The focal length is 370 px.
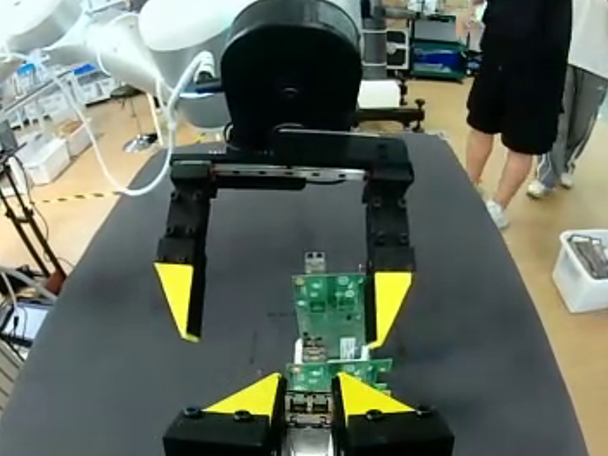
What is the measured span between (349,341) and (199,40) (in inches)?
11.42

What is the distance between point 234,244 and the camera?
52.8 centimetres

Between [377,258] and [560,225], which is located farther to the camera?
[560,225]

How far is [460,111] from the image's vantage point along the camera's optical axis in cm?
279.2

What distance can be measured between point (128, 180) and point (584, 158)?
10.759ft

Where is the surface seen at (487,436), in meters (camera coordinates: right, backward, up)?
(0.171, -0.271, -0.195)

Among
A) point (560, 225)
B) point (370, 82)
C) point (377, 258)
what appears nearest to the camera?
point (377, 258)

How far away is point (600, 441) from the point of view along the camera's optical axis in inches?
29.33

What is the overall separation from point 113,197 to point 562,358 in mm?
2493

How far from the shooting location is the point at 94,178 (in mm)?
2355

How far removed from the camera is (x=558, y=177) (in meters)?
1.730

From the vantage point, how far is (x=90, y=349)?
39.5cm

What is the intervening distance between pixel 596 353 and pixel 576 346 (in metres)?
0.103

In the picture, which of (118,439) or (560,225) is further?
(560,225)

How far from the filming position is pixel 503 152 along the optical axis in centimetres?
220.1

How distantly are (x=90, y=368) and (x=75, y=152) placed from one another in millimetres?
3017

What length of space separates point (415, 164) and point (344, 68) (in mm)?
547

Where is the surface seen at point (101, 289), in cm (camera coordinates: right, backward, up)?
(-30.2, -47.8, -8.7)

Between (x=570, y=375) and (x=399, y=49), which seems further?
(x=399, y=49)

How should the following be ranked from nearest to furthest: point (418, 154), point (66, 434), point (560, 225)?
point (66, 434), point (418, 154), point (560, 225)

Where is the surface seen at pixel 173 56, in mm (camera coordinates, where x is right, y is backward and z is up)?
(-115, -281, 151)

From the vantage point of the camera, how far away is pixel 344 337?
12.13 inches

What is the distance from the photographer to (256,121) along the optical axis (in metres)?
0.189
